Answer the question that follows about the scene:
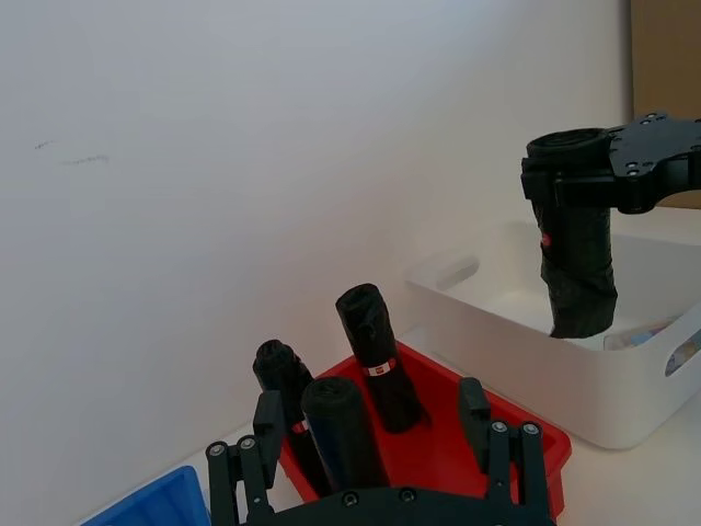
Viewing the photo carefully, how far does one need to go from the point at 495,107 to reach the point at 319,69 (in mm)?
287

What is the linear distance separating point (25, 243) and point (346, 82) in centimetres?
37.9

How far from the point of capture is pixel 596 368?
0.325 m

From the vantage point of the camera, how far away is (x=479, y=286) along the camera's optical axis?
2.014 feet

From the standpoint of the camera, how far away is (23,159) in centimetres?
38.9

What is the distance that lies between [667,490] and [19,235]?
23.06 inches

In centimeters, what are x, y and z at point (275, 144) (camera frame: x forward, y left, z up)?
(49.6, 8.9, 12.9)

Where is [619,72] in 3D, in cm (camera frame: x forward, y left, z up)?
(76.1, -47.5, 32.7)

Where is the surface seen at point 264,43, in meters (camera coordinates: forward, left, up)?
(0.470, 0.096, 0.234)

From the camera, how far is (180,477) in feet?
1.266

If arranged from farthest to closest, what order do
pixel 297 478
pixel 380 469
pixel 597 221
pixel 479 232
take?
1. pixel 479 232
2. pixel 297 478
3. pixel 380 469
4. pixel 597 221

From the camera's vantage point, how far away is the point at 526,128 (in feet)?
2.221

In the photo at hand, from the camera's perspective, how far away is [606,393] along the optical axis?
0.331 meters

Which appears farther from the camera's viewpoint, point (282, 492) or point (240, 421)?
point (240, 421)

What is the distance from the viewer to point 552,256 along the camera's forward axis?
307 millimetres

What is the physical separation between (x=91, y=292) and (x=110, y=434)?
161 mm

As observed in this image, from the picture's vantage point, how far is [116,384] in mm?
458

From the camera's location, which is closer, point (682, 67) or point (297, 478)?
point (297, 478)

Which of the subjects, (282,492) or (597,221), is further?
(282,492)

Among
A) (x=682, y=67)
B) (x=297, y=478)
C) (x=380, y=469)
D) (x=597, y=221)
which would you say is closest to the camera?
(x=597, y=221)

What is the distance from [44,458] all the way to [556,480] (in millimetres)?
482

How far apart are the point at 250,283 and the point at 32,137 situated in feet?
0.827

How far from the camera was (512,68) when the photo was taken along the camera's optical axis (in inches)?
25.26
